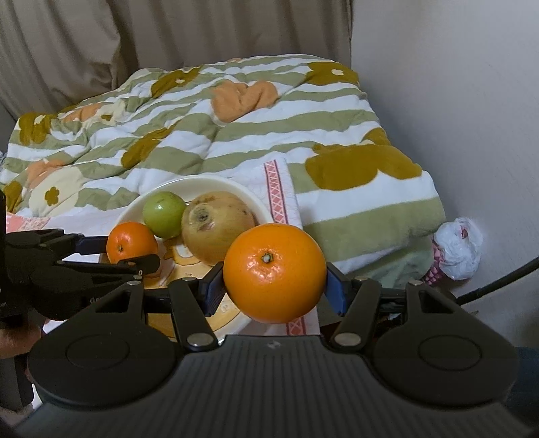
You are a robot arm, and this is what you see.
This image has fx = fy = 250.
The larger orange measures 4.9 cm across.
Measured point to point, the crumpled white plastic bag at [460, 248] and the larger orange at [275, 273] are 60.6 cm apart.
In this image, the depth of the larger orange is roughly 10.7 cm.
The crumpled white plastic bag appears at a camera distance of 49.1 cm.
